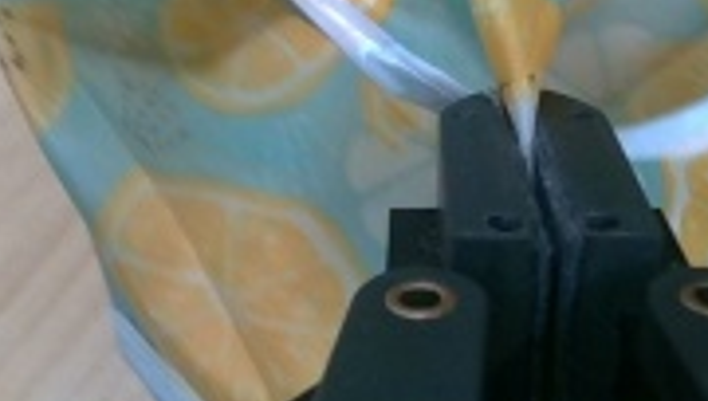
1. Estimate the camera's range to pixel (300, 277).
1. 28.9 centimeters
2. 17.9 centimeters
2
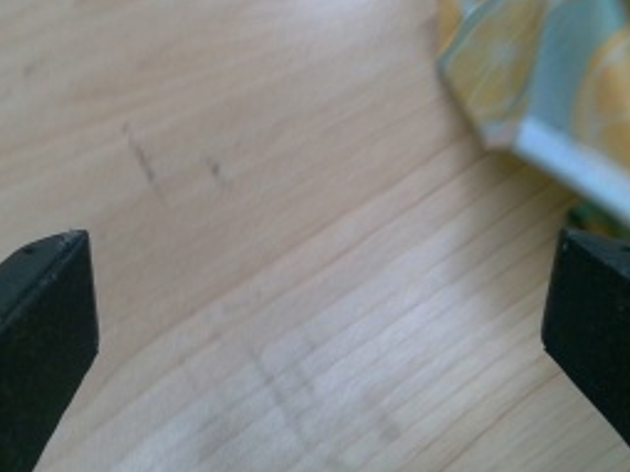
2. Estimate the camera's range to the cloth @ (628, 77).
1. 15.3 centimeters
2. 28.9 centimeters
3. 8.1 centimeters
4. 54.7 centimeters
1
